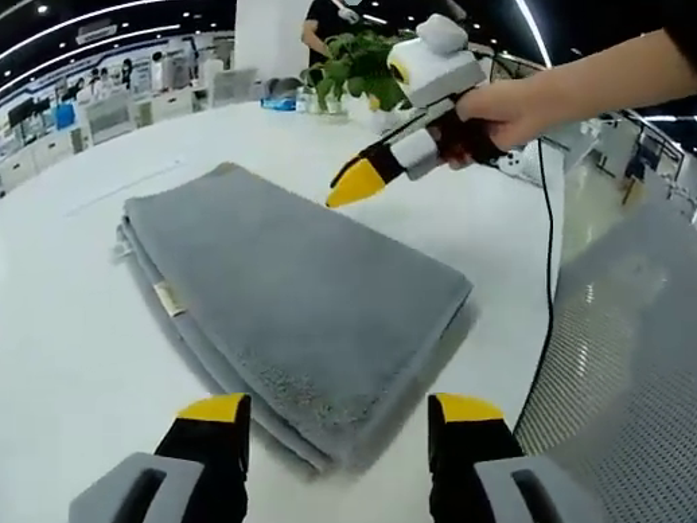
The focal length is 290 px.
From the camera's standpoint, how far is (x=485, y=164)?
22.67 inches

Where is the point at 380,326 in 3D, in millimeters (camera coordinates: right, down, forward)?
(20, 40, 174)

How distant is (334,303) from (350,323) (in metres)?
0.02

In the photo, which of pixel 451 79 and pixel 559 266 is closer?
pixel 451 79

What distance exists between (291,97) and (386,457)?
38.28 inches

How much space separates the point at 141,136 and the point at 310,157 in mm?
629

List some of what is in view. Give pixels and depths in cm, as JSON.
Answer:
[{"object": "potted plant", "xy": [358, 65], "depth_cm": 60.6}]

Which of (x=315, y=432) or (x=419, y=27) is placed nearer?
(x=315, y=432)

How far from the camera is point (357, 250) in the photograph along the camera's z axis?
23.5 cm

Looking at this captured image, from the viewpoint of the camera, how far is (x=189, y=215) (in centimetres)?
26.0

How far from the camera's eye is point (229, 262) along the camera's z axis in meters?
0.21

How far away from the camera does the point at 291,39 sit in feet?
7.87

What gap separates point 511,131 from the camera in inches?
7.64

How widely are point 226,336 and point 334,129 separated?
613mm

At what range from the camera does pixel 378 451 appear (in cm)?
13.2

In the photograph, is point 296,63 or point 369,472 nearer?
point 369,472

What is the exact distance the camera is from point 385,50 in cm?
56.9

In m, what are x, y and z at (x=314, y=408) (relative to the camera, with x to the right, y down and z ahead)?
(-0.017, 0.073, 0.129)
